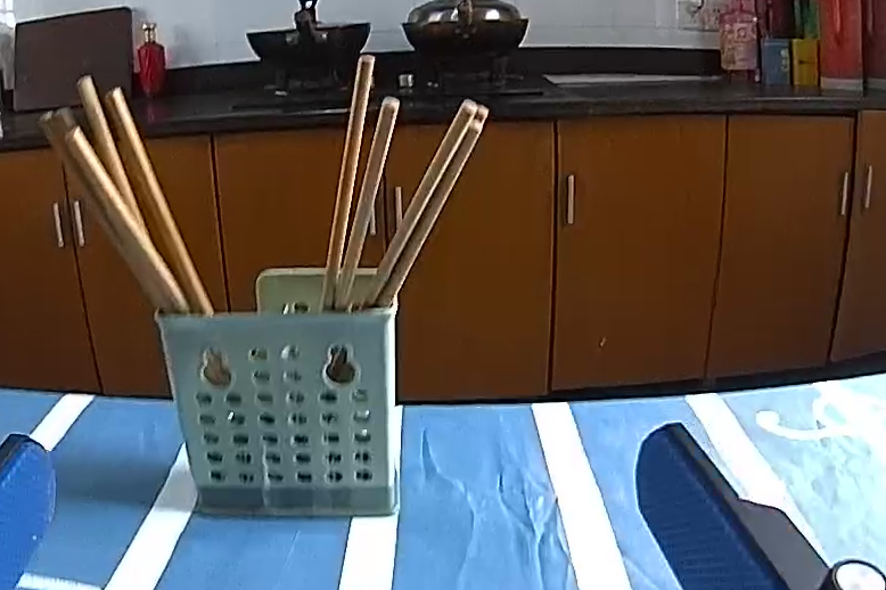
[request] How wide is the perforated utensil holder, so I know how far to open the claw? Give it in mm.
[reply] 126
[request] Between the wooden chopstick at pixel (363,221) and the perforated utensil holder at pixel (288,411), how far is it? Give it in mm.
[reply] 127
